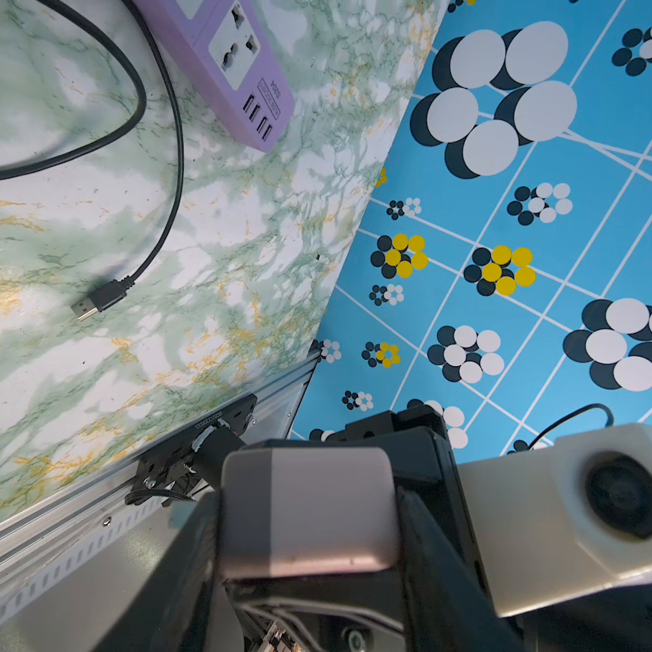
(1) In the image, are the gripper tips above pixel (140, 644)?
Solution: Yes
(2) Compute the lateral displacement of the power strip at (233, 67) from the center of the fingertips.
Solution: Left: 4.3 cm
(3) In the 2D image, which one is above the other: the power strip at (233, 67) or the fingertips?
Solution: The power strip at (233, 67)
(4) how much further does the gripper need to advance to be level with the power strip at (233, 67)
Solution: 20.4 cm
